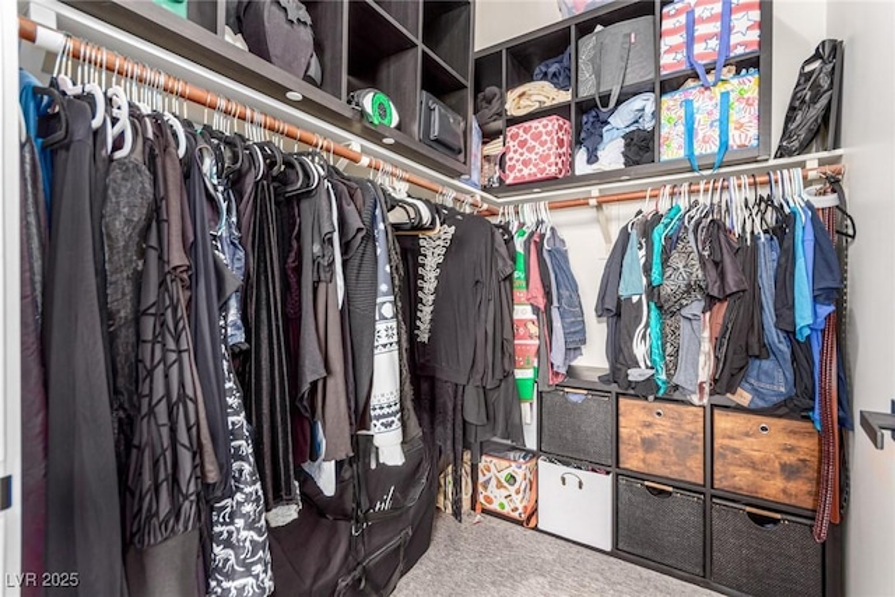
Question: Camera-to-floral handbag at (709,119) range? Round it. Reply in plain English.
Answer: Maybe 167 centimeters.

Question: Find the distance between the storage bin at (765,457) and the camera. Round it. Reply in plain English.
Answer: 159 centimeters.

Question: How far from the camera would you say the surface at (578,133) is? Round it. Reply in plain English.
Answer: 199 centimeters or so.

